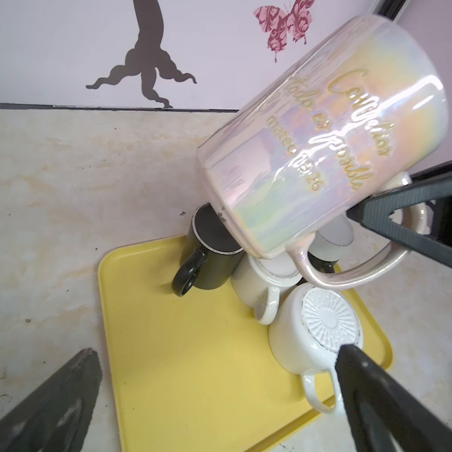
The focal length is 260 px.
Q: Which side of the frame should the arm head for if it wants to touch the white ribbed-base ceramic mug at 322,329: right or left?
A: right
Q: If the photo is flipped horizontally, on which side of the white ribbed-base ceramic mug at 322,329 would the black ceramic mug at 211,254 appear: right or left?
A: right
